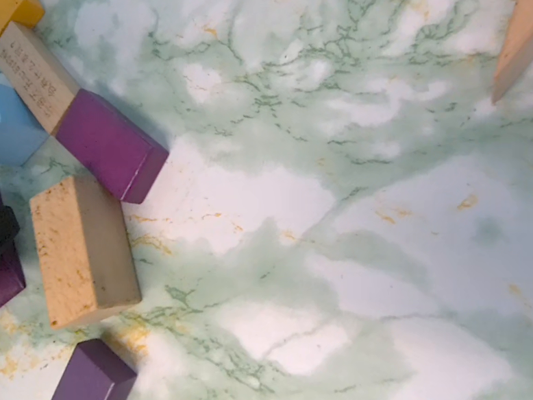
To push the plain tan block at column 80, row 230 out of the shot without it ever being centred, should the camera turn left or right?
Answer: Right
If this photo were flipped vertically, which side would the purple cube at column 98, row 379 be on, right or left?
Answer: Left
